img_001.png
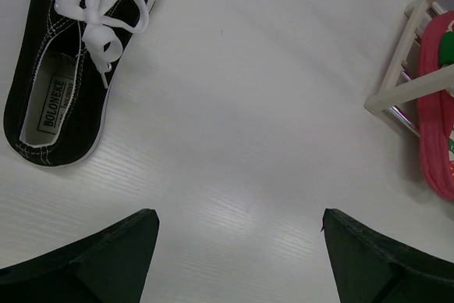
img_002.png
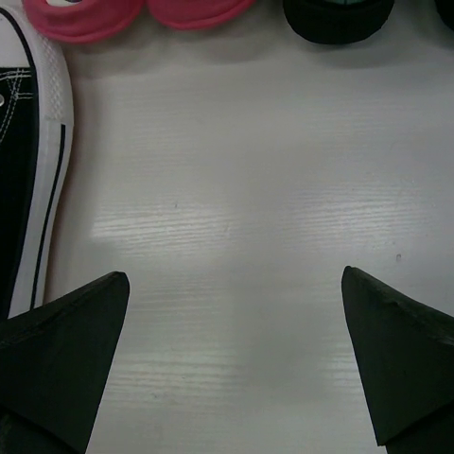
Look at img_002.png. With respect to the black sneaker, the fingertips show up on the left side of the frame.
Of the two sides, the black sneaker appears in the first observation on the left.
